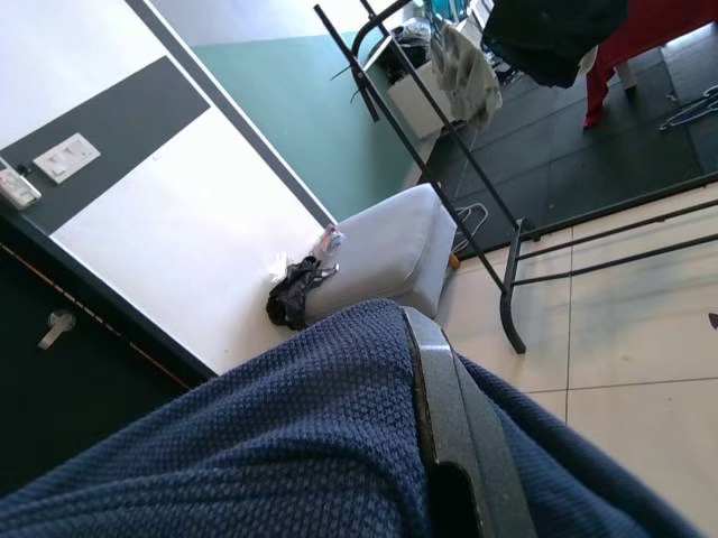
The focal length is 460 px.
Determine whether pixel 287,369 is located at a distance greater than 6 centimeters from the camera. yes
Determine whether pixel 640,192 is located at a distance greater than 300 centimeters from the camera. no
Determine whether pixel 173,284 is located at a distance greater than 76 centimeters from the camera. yes
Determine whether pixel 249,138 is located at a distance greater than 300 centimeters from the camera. no
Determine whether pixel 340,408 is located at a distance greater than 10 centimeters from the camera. no
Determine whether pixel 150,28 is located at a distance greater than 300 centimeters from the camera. no
